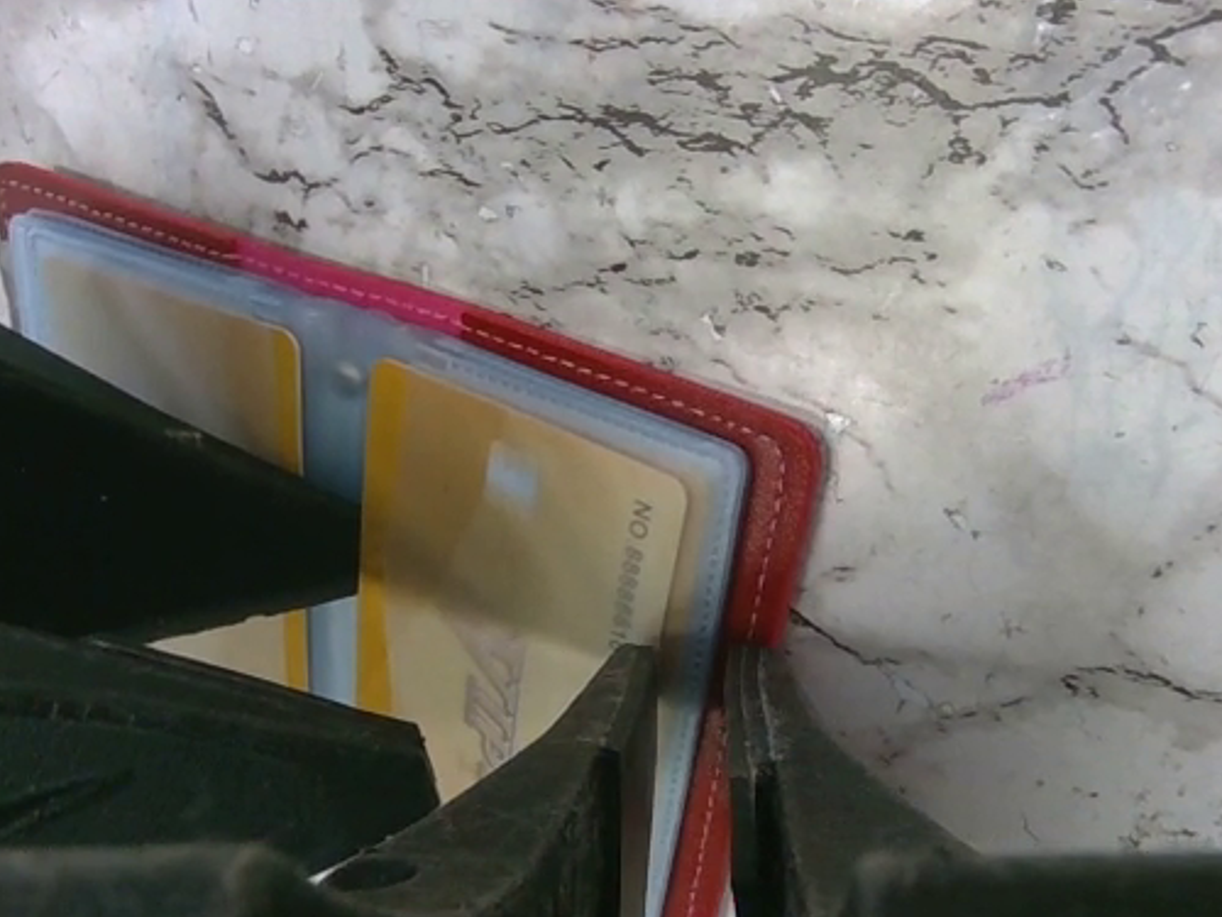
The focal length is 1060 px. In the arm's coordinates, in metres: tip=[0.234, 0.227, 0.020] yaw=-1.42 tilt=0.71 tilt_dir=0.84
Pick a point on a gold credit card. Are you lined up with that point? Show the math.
Gold credit card: at (519, 517)
Where the gripper would land if lowered straight down: (708, 659)
Offset right in the image ≈ -0.032 m
Offset up in the image ≈ 0.017 m
Image right, in the arm's axes = (cos(yaw), sin(yaw)) = (cos(-1.42), sin(-1.42)) = (0.150, -0.989)
Image up, in the arm's axes = (-sin(yaw), cos(yaw)) = (0.989, 0.150)
Move = offset right * image right + offset up * image up = -0.032 * (0.150, -0.989) + 0.017 * (0.989, 0.150) = (0.012, 0.034) m
Target = tip + move = (0.234, 0.227) + (0.012, 0.034) = (0.246, 0.261) m
Length of the move = sqrt(0.012^2 + 0.034^2) = 0.036 m
Lined up (within 0.02 m)? 0.036 >= 0.02, so no
